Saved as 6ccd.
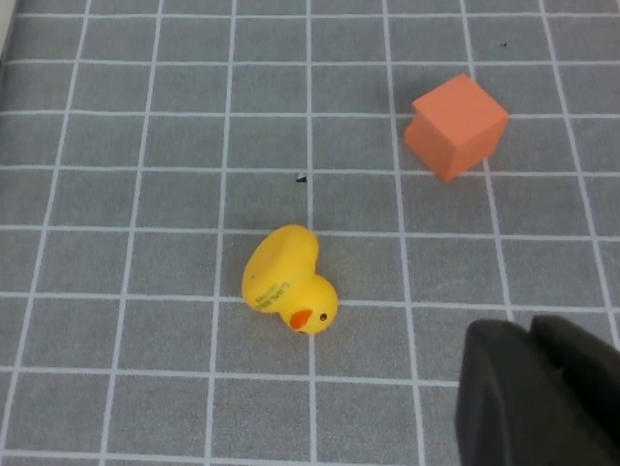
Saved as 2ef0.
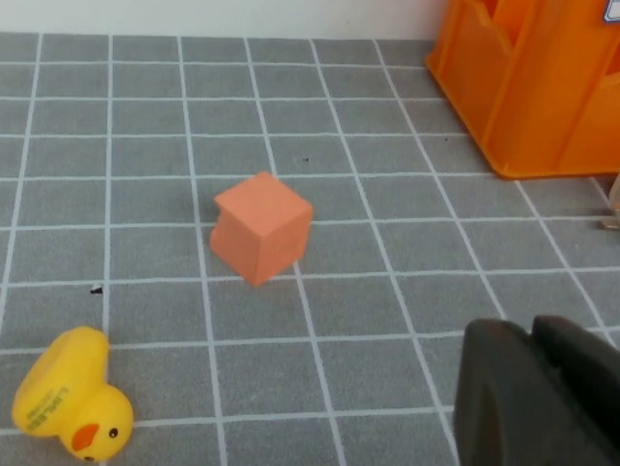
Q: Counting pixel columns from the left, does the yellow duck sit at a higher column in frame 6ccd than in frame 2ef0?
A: Yes.
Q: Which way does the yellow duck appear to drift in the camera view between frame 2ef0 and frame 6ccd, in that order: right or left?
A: Right.
